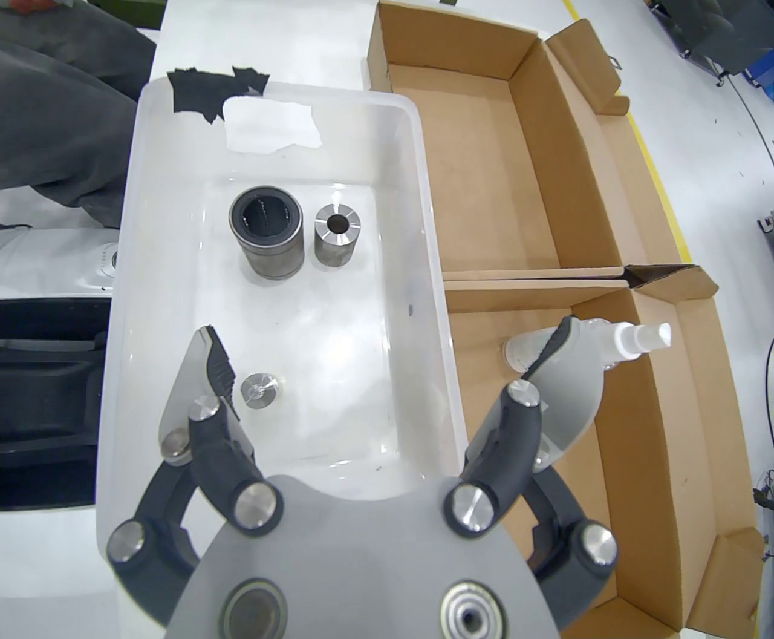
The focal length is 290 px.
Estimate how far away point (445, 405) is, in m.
0.181
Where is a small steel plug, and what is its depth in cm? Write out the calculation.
Position in the image: (262, 388)
Opposite edges: (247, 376), (272, 402)
Apparent size = √((272 - 247)² + (402 - 376)²) = 36 px
Physical size ≈ 2.5 cm
Distance from the camera = focal length · physical size / apparent size = 290 · 2.5 / 36 = 20.1 cm
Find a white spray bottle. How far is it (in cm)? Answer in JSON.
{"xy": [629, 337], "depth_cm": 18.1}
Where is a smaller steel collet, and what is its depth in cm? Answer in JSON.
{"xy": [335, 232], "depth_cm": 25.1}
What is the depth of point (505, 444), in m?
0.073
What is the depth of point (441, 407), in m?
0.185
